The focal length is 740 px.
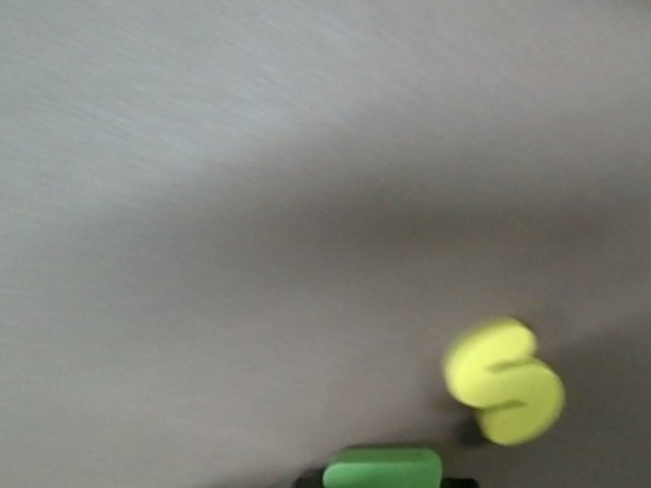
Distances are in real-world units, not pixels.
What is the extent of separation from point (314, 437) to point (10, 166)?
8.4cm

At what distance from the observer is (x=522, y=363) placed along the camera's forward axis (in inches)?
5.96

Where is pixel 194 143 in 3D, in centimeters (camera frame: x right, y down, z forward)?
(-2.6, -2.0, 15.5)

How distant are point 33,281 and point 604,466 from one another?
129 millimetres

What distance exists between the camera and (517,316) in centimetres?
15.6

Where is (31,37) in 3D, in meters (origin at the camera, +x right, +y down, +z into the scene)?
(-0.057, -0.041, 0.154)

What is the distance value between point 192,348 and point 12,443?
0.043 metres

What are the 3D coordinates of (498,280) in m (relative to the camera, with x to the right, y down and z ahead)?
(0.037, 0.008, 0.155)

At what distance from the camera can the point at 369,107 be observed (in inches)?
5.99

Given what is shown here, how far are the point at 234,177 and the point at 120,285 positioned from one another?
0.033 m

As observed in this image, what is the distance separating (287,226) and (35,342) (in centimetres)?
5.8

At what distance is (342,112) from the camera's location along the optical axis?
0.153 metres

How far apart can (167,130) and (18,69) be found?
31 millimetres

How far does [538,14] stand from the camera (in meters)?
0.148

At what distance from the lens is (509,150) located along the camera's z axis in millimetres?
152

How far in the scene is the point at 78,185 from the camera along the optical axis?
157 mm

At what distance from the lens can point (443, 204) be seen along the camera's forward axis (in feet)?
0.505

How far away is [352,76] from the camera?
0.498ft
